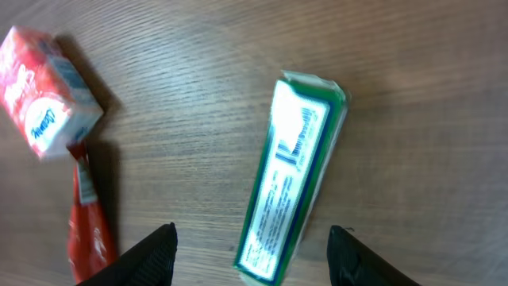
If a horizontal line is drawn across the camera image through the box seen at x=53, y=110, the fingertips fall below it.
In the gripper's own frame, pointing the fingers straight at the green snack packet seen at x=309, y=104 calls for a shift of 2.2 cm to the right and 4.4 cm up.
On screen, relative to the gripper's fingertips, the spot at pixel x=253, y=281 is lower.
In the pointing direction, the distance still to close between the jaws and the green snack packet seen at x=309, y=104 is 2.1 cm.
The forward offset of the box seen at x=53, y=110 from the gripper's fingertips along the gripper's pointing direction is 8.4 cm.
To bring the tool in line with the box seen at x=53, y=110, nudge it left.
